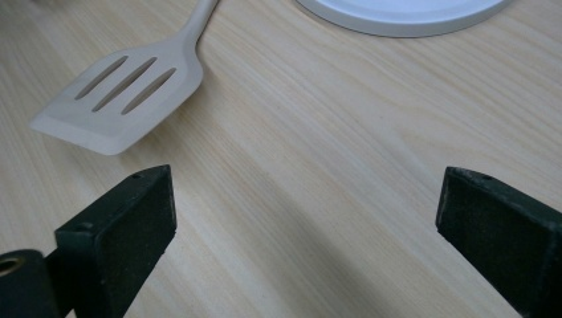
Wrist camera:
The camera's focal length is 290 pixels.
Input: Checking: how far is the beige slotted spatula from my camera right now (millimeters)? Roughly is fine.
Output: Around 170 millimeters.
